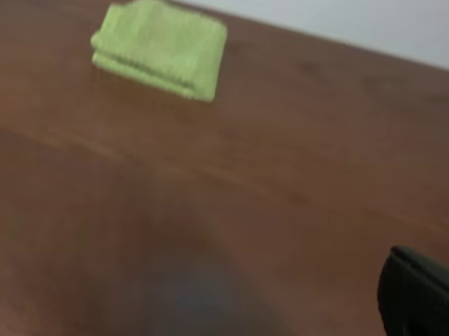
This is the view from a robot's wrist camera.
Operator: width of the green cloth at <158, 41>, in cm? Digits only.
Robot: 15.7
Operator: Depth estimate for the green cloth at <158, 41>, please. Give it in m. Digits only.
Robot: 0.527
